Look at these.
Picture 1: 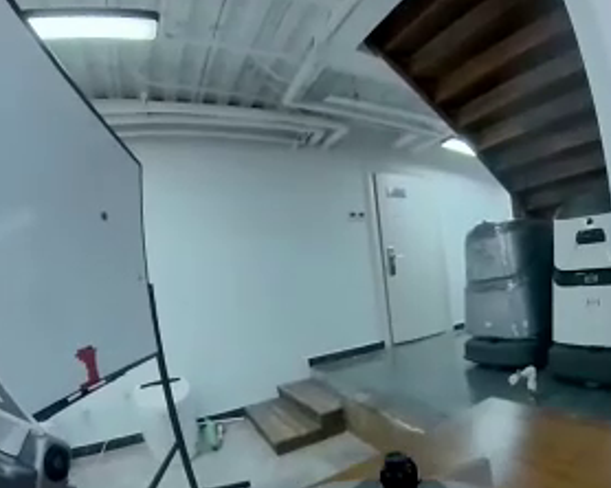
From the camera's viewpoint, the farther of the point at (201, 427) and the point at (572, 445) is the point at (201, 427).
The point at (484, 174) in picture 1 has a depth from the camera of 4.21 meters.
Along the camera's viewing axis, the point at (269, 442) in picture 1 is 1.99 meters out.
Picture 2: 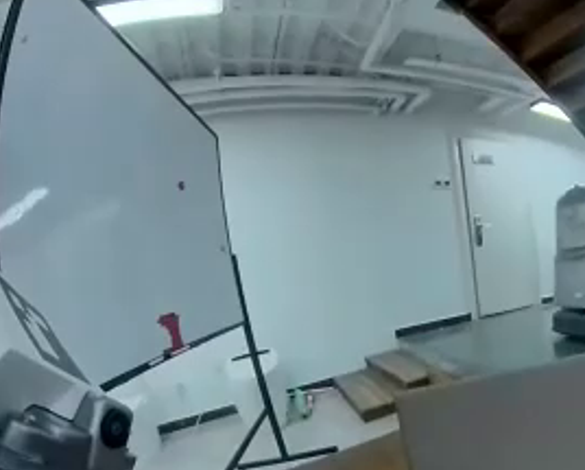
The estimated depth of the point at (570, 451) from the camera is 0.07 meters.
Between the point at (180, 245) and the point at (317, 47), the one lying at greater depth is the point at (317, 47).
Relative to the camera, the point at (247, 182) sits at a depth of 3.05 meters.
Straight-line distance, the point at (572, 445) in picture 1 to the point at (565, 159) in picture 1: 2.58 meters.
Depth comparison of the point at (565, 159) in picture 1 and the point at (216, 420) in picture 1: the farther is the point at (216, 420) in picture 1.
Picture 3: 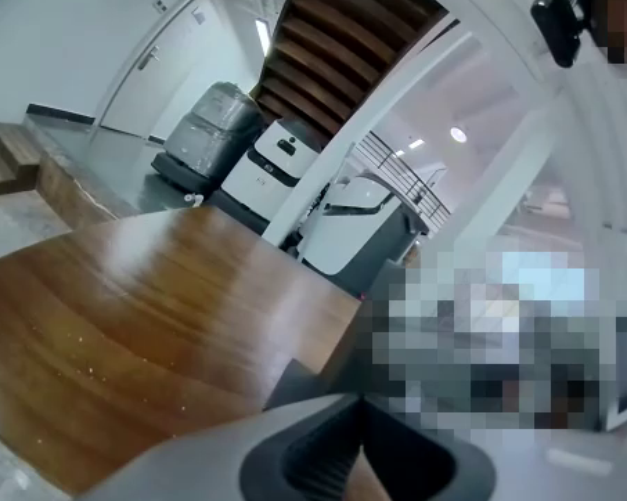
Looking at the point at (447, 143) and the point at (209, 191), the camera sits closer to the point at (209, 191).
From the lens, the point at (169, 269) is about 0.24 meters away.
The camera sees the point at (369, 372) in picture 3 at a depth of 0.13 meters.
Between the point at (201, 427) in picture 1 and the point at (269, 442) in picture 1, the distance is 0.59 meters.
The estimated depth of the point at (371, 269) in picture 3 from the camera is 1.42 meters.
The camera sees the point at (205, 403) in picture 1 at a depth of 2.63 meters.
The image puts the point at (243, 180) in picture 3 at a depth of 1.75 meters.
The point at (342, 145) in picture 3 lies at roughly 1.10 meters from the camera.
